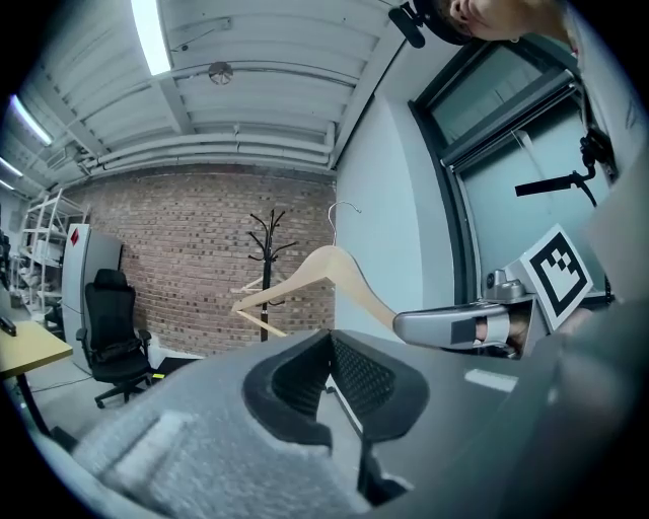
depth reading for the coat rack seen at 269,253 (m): 1.04
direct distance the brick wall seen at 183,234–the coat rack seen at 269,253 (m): 1.10
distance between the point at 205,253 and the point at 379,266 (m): 1.55
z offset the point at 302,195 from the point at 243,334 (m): 0.36
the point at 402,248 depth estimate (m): 0.69
